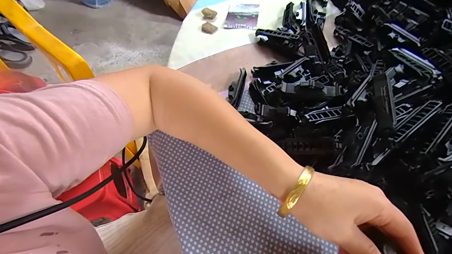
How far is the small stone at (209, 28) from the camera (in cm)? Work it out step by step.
Edge pixels: (202, 24), (215, 32)
Real size ≈ 2.8 cm
Size in pixels = √((215 − 202)² + (32 − 24)²) = 15 px
Focal length ≈ 230 px
Distance from the camera = focal length × real size / size in pixels = 230 × 2.8 / 15 = 42.9 cm
